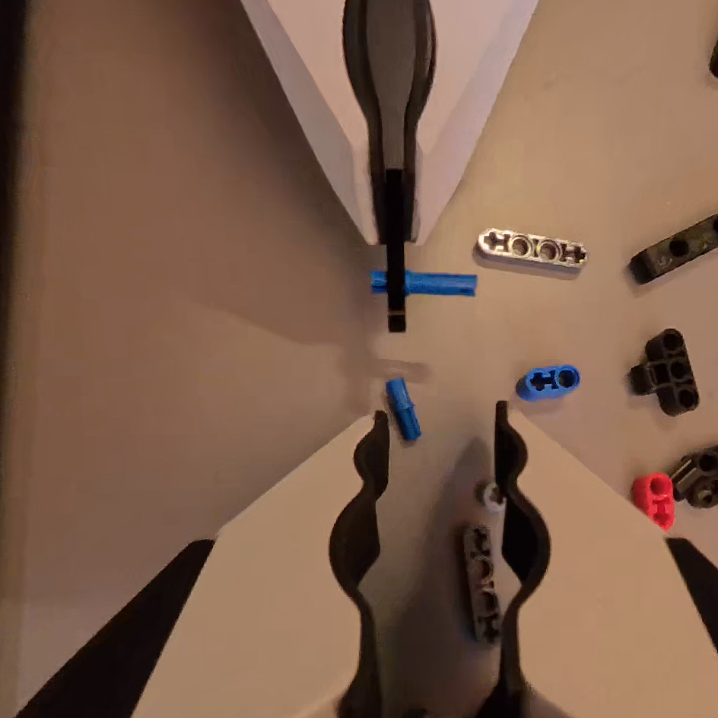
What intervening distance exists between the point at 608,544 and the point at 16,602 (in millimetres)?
130

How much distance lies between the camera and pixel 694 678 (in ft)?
0.202

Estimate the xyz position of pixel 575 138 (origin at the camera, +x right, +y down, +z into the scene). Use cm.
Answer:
(6.4, -6.1, 18.5)

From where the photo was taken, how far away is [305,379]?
0.160 meters

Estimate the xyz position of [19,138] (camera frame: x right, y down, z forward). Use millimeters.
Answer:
(-79, -49, 173)

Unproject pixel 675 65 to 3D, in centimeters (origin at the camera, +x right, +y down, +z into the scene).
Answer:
(9.7, -8.6, 19.4)

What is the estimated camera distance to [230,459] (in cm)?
15.3

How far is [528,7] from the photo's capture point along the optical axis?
118 millimetres

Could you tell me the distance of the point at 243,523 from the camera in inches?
3.78

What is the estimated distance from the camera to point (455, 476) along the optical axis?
155mm

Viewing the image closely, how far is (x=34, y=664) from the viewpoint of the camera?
13.7 cm

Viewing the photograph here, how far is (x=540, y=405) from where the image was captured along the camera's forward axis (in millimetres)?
161

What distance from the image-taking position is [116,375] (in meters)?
0.157
